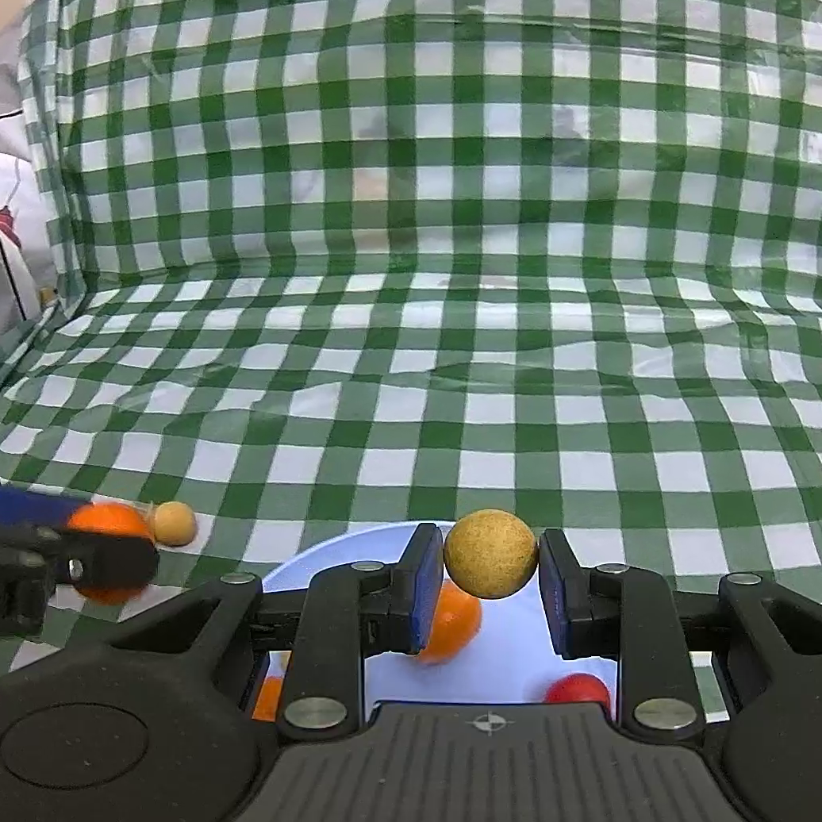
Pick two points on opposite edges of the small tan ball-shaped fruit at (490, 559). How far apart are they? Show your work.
Physical size ≈ 2.2 cm
Endpoints: (490, 509), (490, 599)
Size in pixels = 599 − 509 = 90 px
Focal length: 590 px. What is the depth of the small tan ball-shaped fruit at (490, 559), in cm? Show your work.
Depth = focal length × physical size / size in pixels = 590 × 2.2 / 90 = 14.4 cm
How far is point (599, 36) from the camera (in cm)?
46.2
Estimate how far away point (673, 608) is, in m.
0.08
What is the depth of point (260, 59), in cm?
46.1
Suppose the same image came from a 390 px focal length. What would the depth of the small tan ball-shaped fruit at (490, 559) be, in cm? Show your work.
Depth = focal length × physical size / size in pixels = 390 × 2.2 / 90 = 9.5 cm
